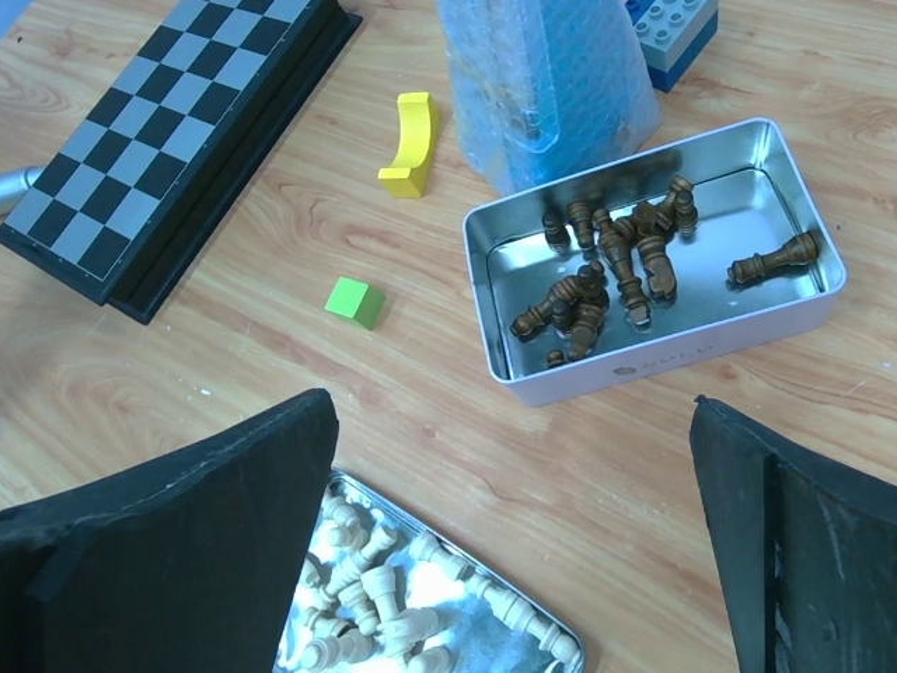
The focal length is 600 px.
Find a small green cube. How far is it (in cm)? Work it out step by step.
Location: (353, 302)
Endpoints: (333, 291), (378, 312)
Size in the image = sqrt((378 - 333)^2 + (312 - 291)^2) = 50 px
Actual size: about 3.3 cm
Depth = focal length * actual size / size in the image = 600 * 3.3 / 50 = 39.6 cm
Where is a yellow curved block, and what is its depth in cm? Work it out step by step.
Location: (402, 175)
Endpoints: (398, 196), (421, 92)
Size in the image = sqrt((421 - 398)^2 + (196 - 92)^2) = 107 px
Actual size: about 8.1 cm
Depth = focal length * actual size / size in the image = 600 * 8.1 / 107 = 45.4 cm
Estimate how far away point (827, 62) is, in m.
0.40
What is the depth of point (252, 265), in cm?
45.6
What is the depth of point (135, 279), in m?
0.44
